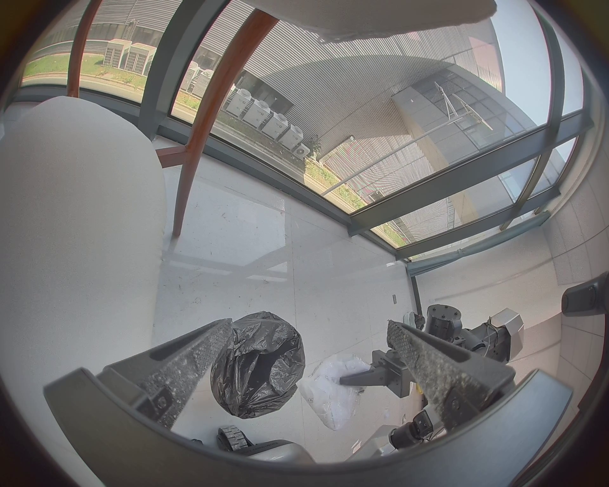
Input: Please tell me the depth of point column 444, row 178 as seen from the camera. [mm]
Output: 856mm
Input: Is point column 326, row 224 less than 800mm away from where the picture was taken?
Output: No
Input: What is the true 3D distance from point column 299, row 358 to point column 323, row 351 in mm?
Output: 490mm
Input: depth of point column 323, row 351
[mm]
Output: 789mm
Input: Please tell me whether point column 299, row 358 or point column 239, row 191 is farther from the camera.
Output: Point column 239, row 191
